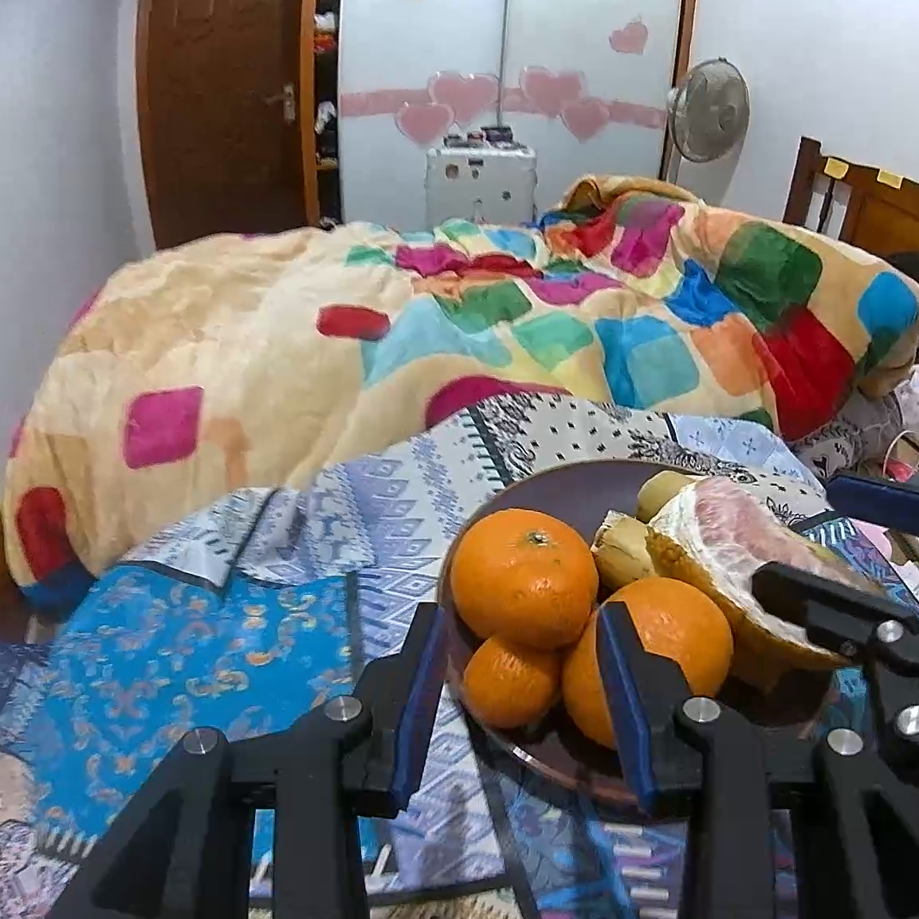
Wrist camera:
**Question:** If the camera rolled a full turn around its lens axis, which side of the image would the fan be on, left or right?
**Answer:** right

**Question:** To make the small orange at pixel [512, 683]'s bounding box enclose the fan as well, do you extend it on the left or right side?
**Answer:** right

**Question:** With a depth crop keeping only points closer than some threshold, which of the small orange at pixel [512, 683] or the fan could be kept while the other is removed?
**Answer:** the small orange

